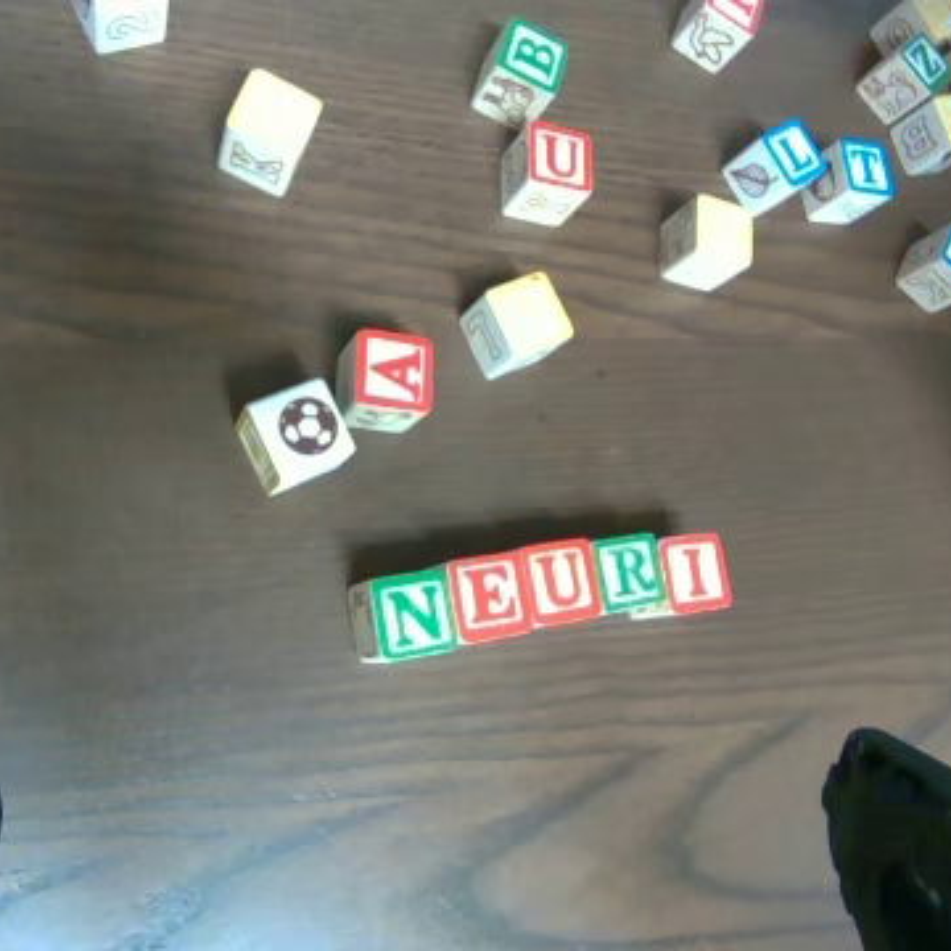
**Question:** Which way do you tap the yellow-faced cube at [706, 228], right or left in this view, to close the gap between it and the blue-faced cube at [854, 188]?
a) left
b) right
**Answer:** b

**Question:** If the image were rotated by 180 degrees, would the blue-faced cube at [854, 188] lie to the right or left of the yellow-faced cube at [706, 228]?
a) right
b) left
**Answer:** b

